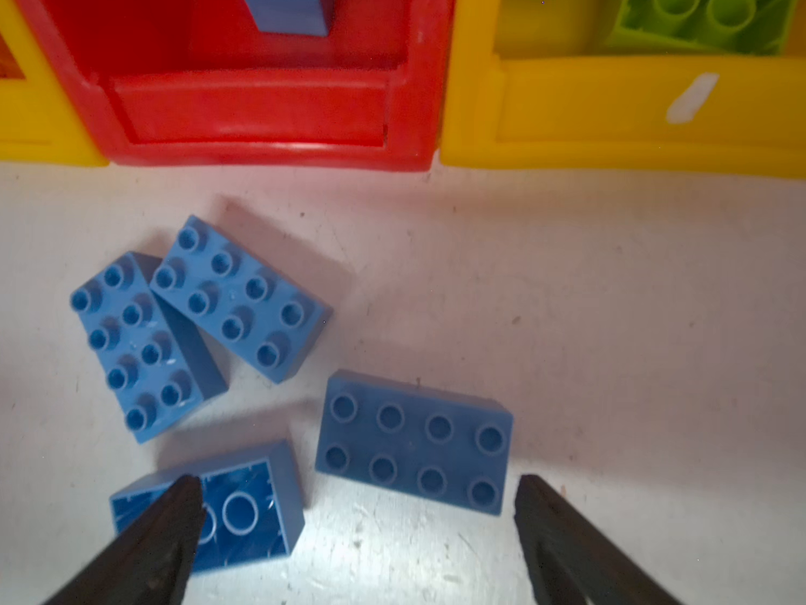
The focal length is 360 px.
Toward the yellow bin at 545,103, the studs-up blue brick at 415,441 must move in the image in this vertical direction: up.
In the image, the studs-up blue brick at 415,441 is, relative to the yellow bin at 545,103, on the left.
